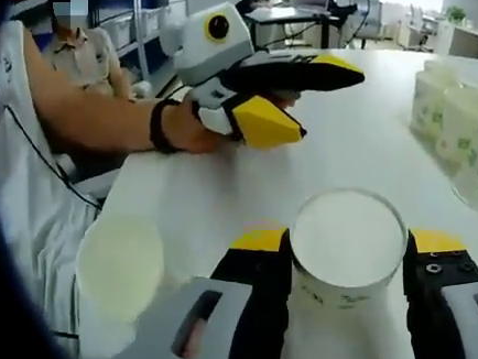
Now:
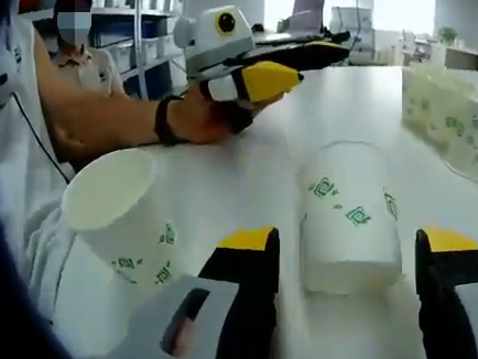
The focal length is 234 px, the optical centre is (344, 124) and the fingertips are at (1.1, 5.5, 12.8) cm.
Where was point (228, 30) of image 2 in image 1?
[220, 36]
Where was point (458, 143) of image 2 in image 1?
[469, 170]
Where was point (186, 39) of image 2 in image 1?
[175, 44]
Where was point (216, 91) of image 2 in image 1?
[207, 120]
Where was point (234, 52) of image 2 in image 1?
[228, 62]
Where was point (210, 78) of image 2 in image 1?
[201, 104]
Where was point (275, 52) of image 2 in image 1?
[275, 63]
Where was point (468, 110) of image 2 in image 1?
out of view
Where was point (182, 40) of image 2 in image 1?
[170, 45]
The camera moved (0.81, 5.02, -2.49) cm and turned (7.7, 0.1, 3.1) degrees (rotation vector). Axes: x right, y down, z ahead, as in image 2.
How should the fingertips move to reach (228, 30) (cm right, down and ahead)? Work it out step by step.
Match in image 1: (220, 36)
Lens distortion: significant, but it mostly cancels in the depth
Without the rotation = (220, 36) rotated by (-7.7, -0.1, -3.1) degrees = (221, 77)
Shift in y = 77 - 30 = 47 px
Pixels from centre = 77 - 124 = -47 px
Depth = (focal length * move down - pixels from centre * move ahead) / shift = (234 * 5.02 - (-47) * (-2.49)) / 47 = (1174.68 - 117.03) / 47 = 1057.65 / 47 = 22.5 cm
Right of the camera: about -13.1 cm
Down from the camera: about -10.7 cm
From the fingertips = (right, down, depth) - fingertips = (-13.1, -10.7, 22.5) - (1.1, 5.5, 12.8) = (-14.2, -16.2, 9.7) cm
Between the fingers? no
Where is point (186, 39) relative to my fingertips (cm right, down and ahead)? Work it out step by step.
Match in image 1: (175, 44)
Lens distortion: too large to triangulate
Estimated depth: about 20.1 cm
Right of the camera: about -17.3 cm
Down from the camera: about -9.4 cm
From the fingertips = (right, down, depth) - fingertips = (-17.3, -9.4, 20.1) - (1.1, 5.5, 12.8) = (-18.4, -14.9, 7.3) cm
Between the fingers? no
